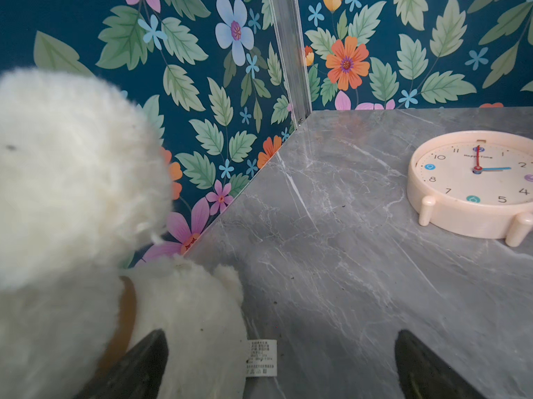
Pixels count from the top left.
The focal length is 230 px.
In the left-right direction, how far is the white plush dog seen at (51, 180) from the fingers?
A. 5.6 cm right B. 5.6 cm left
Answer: B
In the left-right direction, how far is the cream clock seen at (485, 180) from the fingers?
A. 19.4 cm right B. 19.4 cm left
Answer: A
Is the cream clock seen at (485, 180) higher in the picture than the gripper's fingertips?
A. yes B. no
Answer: A
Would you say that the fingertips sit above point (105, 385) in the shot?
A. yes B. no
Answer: A
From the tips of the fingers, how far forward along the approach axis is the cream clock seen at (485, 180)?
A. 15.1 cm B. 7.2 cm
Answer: A
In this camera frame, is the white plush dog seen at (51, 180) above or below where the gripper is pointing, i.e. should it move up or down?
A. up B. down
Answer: A
